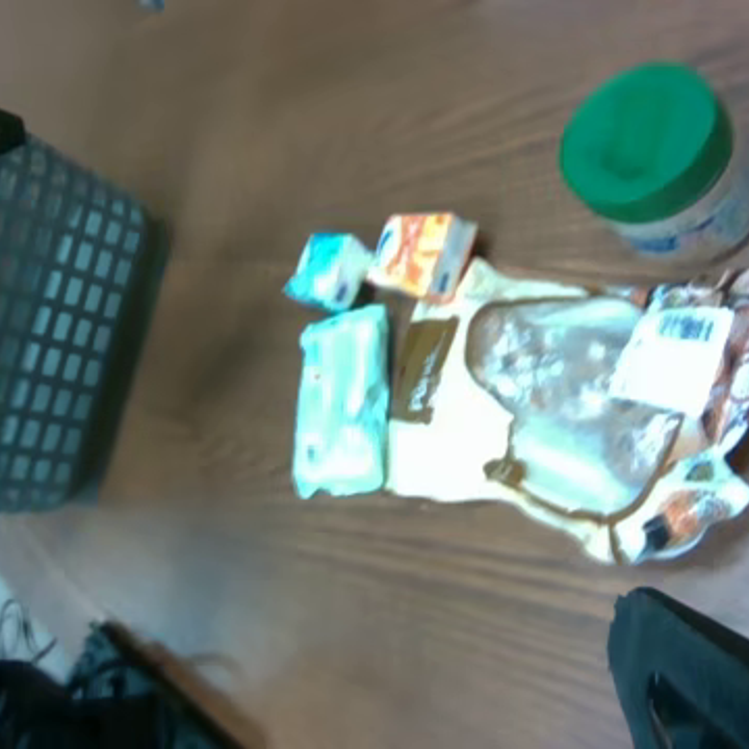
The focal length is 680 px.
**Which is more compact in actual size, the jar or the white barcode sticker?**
white barcode sticker

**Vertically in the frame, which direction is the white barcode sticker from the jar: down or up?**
down

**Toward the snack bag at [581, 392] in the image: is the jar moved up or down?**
down

